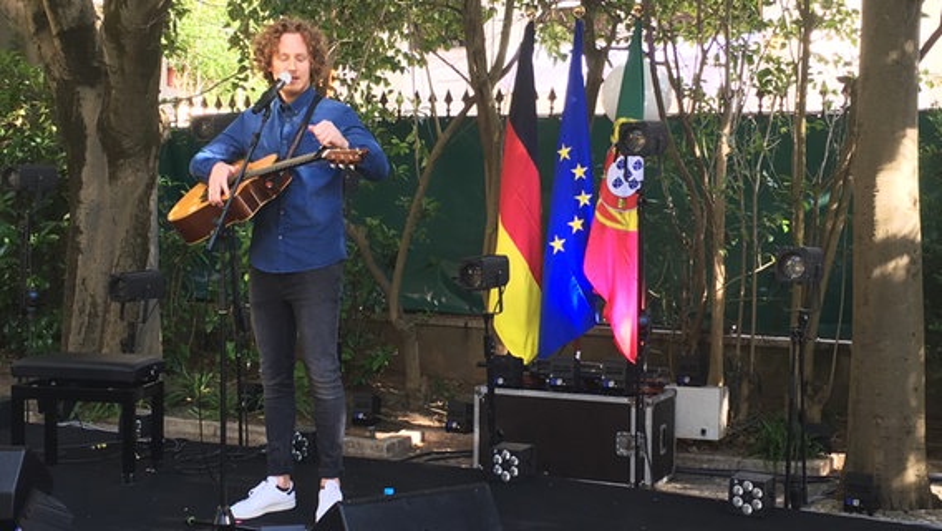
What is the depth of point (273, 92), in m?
3.662
